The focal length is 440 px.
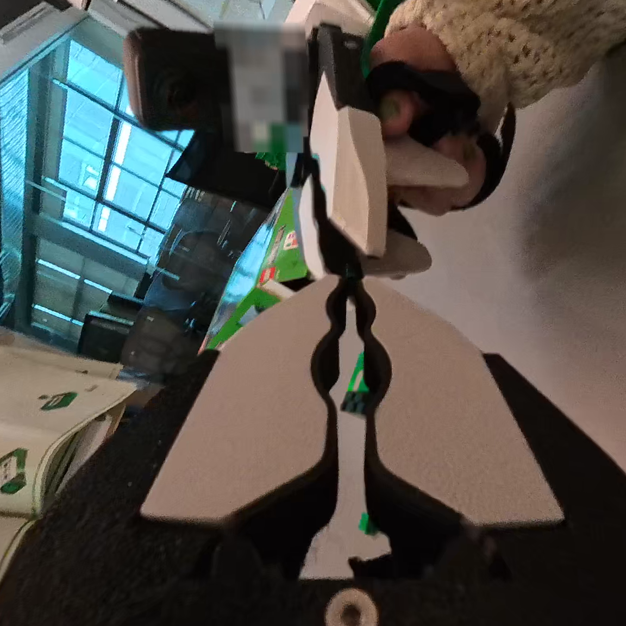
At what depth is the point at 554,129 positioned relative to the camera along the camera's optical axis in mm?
267

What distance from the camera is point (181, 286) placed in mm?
4020

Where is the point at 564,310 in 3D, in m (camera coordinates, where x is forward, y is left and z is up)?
(0.201, -0.122, 0.001)

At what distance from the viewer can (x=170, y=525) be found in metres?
0.065

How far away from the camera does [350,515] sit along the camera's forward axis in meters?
0.288

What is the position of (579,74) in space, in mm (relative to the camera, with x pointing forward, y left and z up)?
(230, -148, 132)

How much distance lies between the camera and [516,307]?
23.1cm

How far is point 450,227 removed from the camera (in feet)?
1.090

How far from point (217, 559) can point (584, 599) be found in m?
0.047

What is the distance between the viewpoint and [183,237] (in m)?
4.094

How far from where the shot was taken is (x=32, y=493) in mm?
411

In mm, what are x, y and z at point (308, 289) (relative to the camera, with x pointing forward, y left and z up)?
(119, 0, 7)

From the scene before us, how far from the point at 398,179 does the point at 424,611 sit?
0.455 ft

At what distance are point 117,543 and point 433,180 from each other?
0.485 ft

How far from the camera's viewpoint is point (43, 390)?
1.676 ft
